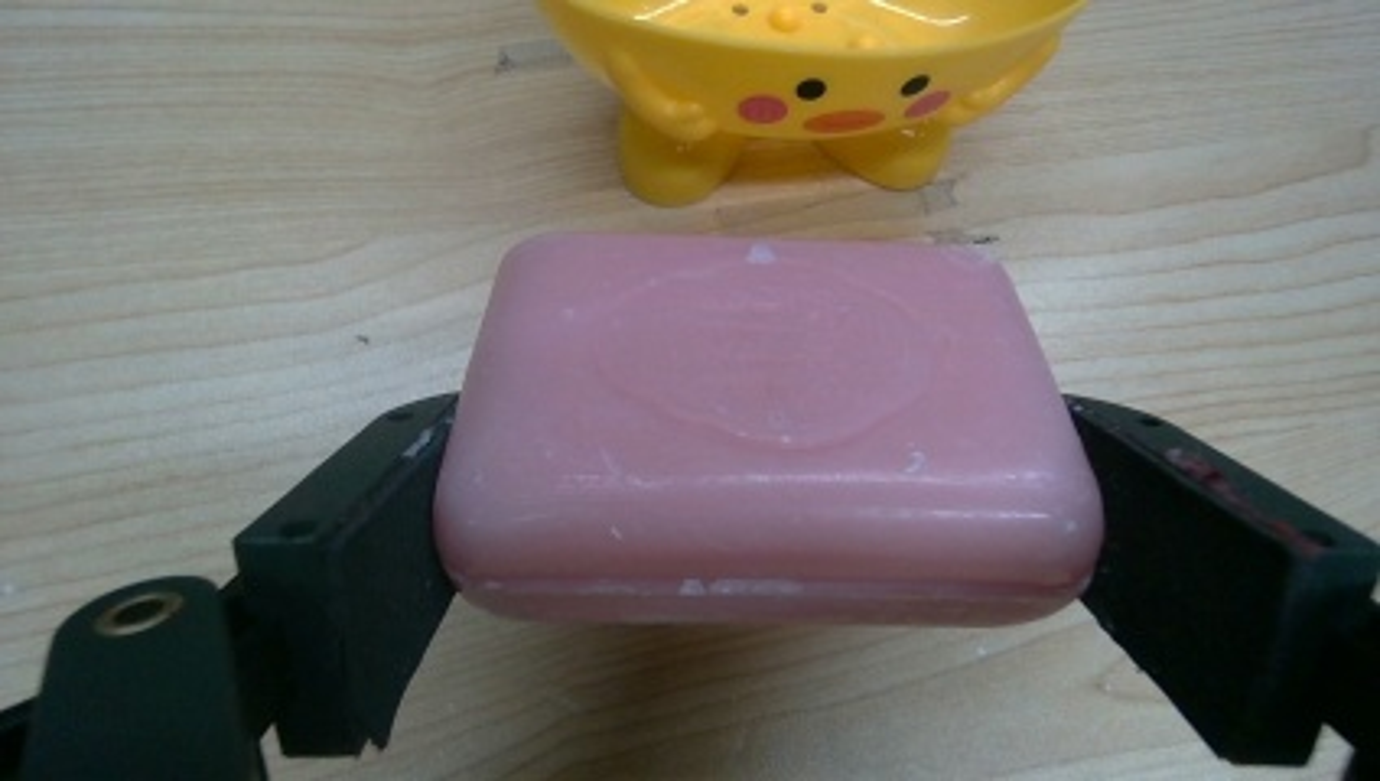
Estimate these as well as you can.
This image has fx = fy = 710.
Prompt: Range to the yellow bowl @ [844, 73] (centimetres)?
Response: Approximately 13.0 cm

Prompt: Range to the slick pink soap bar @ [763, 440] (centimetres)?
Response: Approximately 7.6 cm

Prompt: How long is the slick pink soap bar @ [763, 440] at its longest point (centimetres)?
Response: Approximately 7.0 cm

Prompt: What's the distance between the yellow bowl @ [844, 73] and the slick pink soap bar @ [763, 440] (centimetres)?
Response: Approximately 8.6 cm

